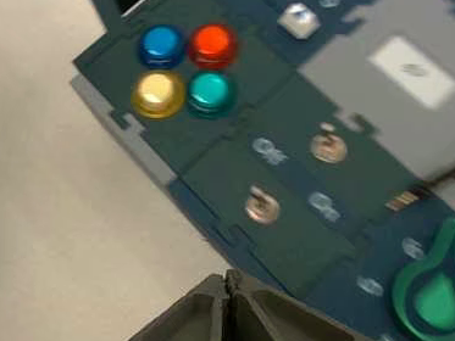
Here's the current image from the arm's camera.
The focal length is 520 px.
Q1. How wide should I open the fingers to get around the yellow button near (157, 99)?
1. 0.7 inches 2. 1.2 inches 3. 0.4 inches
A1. 2.

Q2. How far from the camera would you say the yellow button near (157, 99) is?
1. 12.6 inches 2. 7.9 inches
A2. 1.

